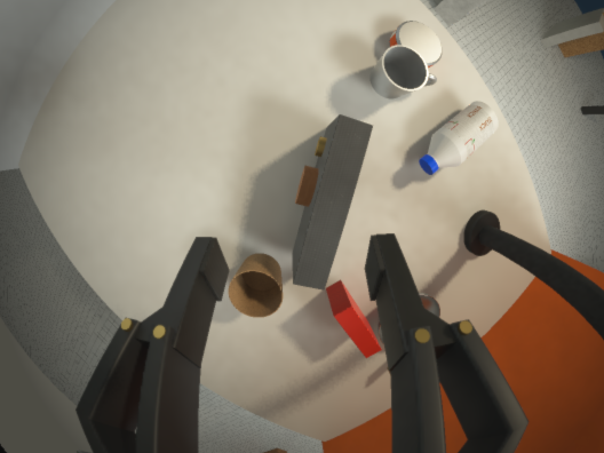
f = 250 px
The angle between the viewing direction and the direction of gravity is 15 degrees.
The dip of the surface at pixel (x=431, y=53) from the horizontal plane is 1 degree.
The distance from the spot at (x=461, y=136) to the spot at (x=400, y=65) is 145 millimeters.
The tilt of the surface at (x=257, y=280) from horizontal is 0 degrees.
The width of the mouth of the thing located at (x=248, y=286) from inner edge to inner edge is 73 millimeters.
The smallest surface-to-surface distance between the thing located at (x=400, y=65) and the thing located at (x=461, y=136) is 63 millimeters.
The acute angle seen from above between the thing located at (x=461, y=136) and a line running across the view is 39 degrees.
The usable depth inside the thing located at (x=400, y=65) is 60 millimeters.
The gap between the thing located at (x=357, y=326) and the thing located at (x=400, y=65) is 299 millimeters.
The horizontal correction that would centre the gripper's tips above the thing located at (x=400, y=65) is 230 millimeters.
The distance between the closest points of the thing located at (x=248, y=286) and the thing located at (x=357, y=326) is 73 millimeters.
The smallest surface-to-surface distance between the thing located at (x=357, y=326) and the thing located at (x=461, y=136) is 219 millimeters.
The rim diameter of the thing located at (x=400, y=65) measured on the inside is 65 millimeters.
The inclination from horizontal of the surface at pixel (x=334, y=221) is 0 degrees.
